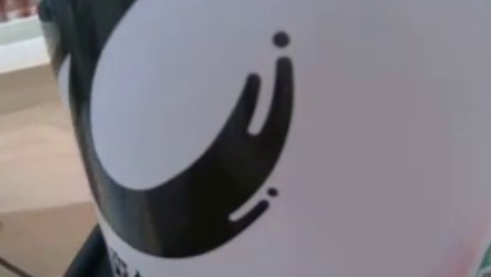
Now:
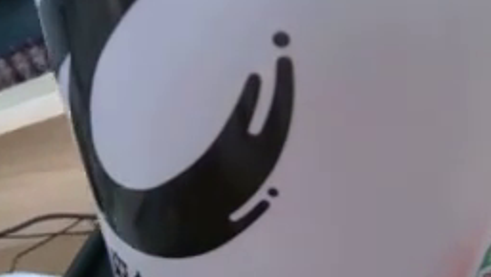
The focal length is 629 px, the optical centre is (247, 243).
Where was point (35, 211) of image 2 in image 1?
out of view
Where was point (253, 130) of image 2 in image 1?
on the gripper
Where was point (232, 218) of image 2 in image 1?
on the gripper
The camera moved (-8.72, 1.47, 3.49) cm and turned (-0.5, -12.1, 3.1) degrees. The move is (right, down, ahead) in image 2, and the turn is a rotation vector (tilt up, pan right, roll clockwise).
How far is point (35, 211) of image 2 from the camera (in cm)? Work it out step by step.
Same point in image 1: out of view, so can't triangulate
Estimated depth ≈ 70.0 cm
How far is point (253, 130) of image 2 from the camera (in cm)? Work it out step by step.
Same point in image 1: it moves with the camera, so can't triangulate
Estimated depth ≈ 5.7 cm
